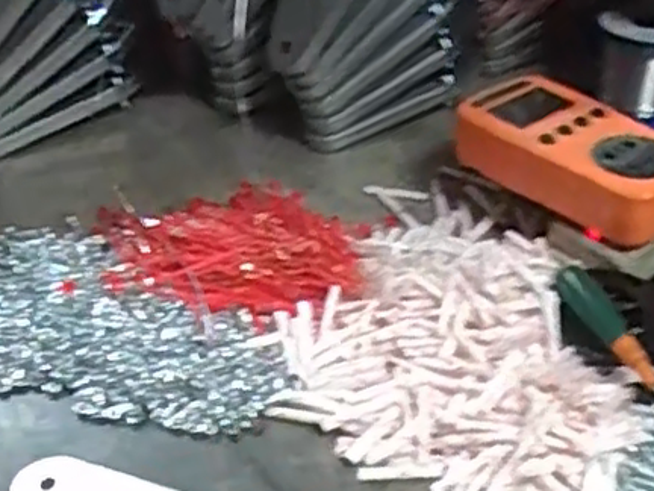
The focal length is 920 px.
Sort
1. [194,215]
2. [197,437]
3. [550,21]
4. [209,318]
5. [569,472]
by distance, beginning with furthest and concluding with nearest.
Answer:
[550,21] > [194,215] > [209,318] > [197,437] > [569,472]

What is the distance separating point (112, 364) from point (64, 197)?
0.701ft

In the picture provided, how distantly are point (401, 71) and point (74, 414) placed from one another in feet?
0.899

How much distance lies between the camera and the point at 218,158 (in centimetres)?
59.5

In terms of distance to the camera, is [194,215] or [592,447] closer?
[592,447]

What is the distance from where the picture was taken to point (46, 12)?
0.482 metres

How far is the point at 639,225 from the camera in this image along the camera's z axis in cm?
43.5

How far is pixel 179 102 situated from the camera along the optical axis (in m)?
0.644

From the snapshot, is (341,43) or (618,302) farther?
(341,43)

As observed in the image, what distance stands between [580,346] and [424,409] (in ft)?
0.253

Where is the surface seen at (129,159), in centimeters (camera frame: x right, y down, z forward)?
(-13.2, -5.7, 61.3)

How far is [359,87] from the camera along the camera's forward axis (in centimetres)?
54.5

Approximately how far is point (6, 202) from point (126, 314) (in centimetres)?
20.0

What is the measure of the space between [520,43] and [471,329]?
256 mm

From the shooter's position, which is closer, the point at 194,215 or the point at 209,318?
the point at 209,318

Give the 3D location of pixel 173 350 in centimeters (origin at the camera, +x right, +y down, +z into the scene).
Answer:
(-7.5, 5.1, 44.6)

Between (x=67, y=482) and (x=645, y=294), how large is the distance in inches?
11.06

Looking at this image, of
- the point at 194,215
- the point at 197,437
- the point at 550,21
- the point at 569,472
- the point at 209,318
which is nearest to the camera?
the point at 569,472

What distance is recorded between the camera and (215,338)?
451 millimetres

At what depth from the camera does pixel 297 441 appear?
405 millimetres

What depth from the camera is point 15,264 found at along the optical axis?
503mm

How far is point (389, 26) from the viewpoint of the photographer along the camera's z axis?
51.9 centimetres

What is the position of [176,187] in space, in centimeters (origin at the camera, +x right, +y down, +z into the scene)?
(-10.1, -3.9, 61.3)
